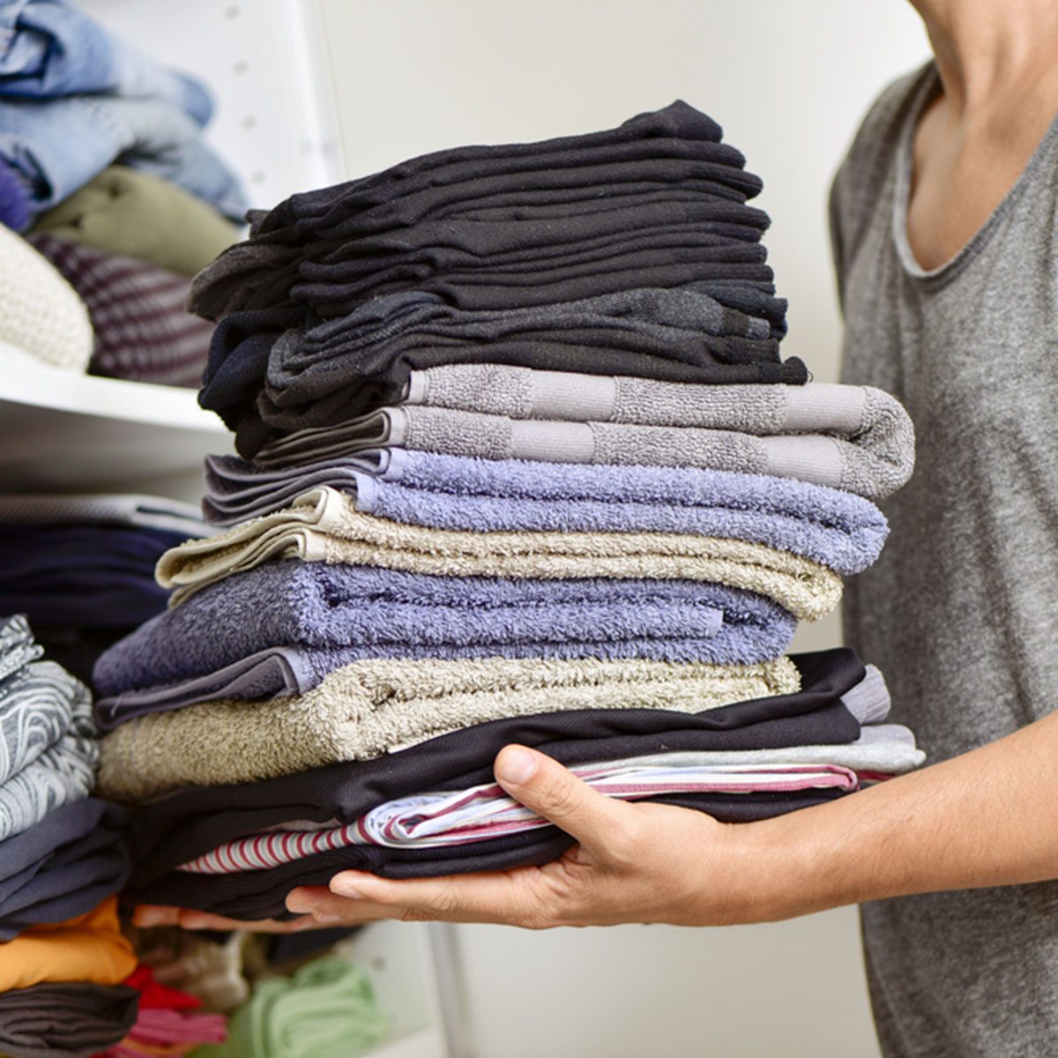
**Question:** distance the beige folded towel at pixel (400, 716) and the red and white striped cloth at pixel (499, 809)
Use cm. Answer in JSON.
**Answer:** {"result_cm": 5.0}

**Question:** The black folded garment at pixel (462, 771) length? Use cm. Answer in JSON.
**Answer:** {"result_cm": 27.8}

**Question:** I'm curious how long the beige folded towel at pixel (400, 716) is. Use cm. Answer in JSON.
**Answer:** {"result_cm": 26.5}

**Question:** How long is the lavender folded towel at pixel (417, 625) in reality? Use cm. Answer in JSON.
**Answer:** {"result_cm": 26.2}

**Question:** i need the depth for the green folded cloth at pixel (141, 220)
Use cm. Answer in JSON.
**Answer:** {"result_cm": 94.5}

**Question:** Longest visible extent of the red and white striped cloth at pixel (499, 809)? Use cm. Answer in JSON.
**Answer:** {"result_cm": 25.5}

